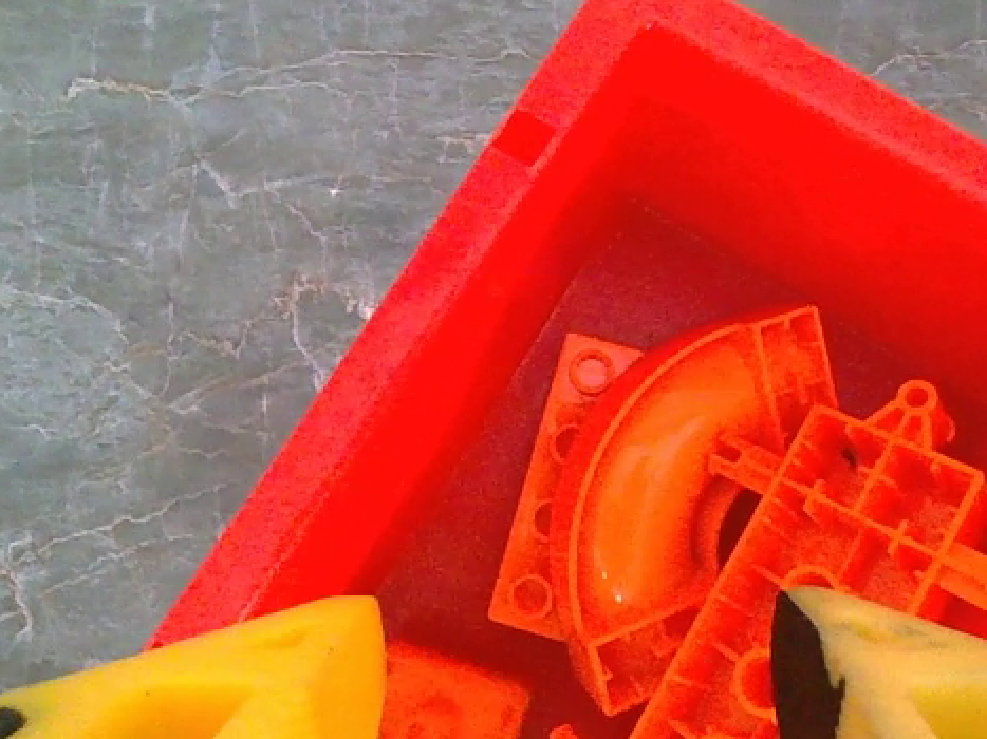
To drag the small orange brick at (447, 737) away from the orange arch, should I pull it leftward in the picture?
yes
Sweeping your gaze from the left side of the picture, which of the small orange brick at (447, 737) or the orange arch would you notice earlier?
the small orange brick
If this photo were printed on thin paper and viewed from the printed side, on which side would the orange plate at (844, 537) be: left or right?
right
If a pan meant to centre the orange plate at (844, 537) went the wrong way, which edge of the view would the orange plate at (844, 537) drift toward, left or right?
right
